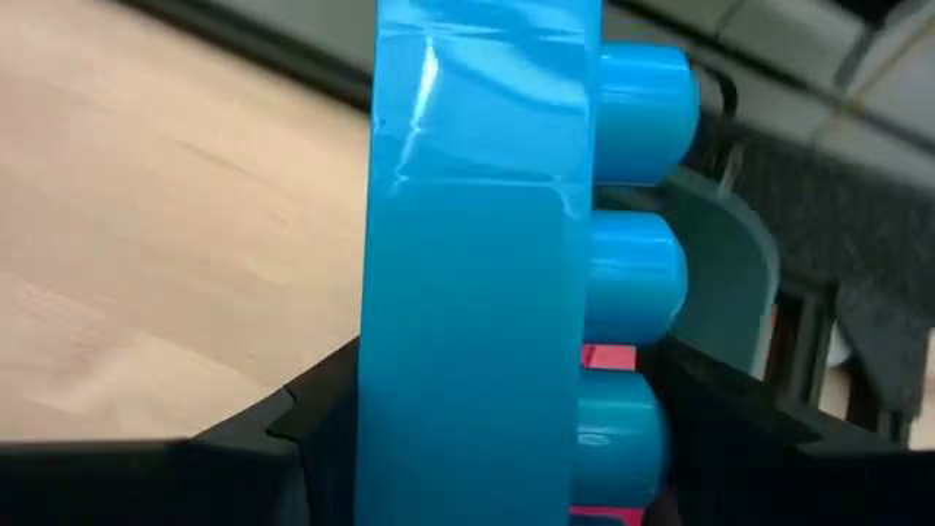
**Lining up with the long blue block — what's the left/right and up/down move for the gripper? [cm]**
left: 0.8 centimetres, then up: 3.0 centimetres

**distance from camera to the long blue block? [cm]**
7.4 centimetres

